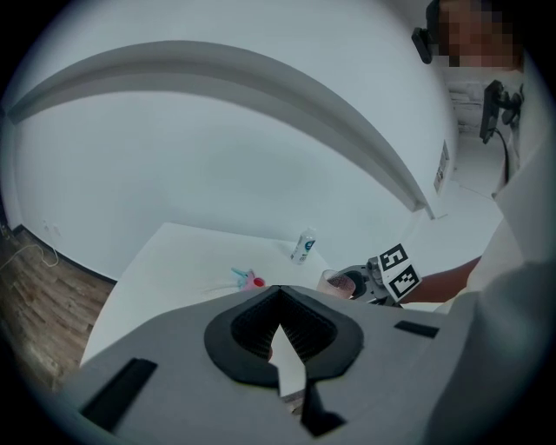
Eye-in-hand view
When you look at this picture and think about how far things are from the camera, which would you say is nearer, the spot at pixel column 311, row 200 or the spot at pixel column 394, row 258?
The spot at pixel column 394, row 258.
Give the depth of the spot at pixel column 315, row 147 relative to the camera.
59.6 centimetres.
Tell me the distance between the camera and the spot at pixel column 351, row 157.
67.1 centimetres.
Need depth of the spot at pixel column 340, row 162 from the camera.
66.6 centimetres.
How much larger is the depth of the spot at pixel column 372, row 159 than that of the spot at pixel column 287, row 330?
61.8 centimetres.
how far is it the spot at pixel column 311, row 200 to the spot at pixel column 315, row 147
28.4 centimetres.
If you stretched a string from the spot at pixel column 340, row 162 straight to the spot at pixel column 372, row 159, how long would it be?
28.1 centimetres.
